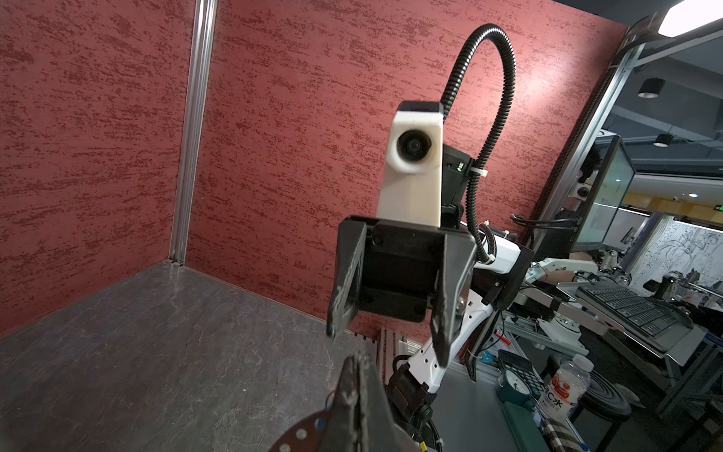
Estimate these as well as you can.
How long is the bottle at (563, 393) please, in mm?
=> 181 mm
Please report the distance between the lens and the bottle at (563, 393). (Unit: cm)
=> 67.1 cm
